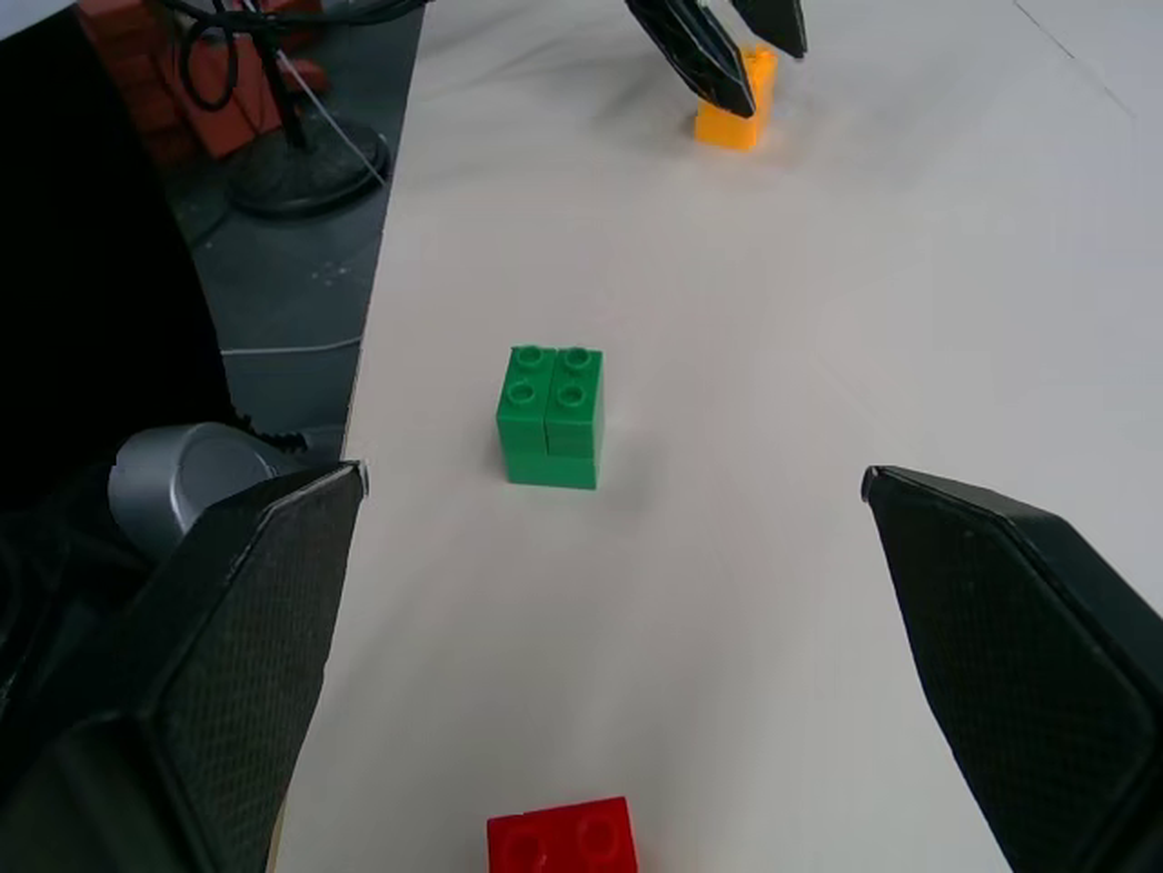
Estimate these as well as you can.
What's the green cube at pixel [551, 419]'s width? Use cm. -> 3.1
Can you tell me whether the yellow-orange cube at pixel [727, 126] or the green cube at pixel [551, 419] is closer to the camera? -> green cube
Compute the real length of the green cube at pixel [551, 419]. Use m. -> 0.045
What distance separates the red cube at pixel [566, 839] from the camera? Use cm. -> 13.7
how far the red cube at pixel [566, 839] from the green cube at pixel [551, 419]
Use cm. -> 10.9
